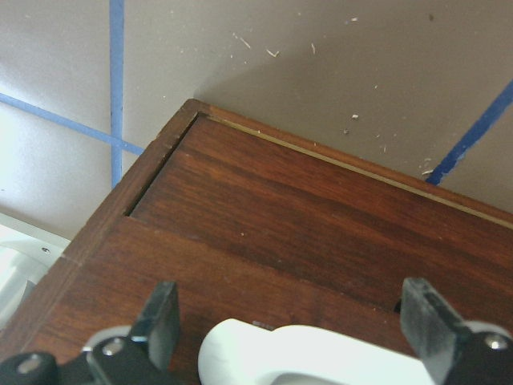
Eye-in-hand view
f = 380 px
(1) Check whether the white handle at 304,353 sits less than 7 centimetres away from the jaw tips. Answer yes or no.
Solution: yes
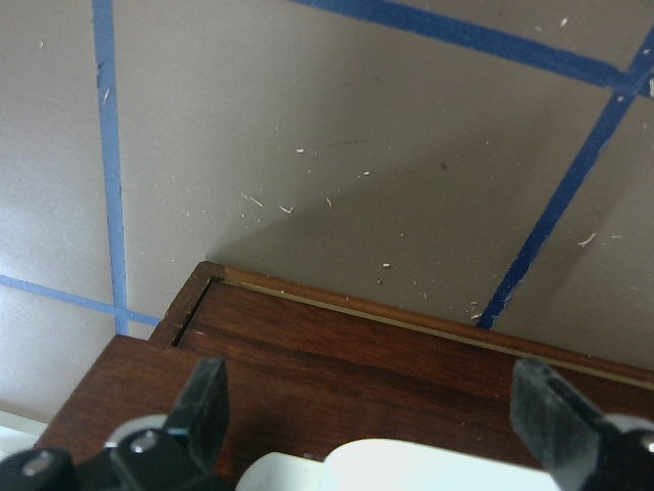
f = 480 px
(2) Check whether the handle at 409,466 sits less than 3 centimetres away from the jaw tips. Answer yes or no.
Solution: no
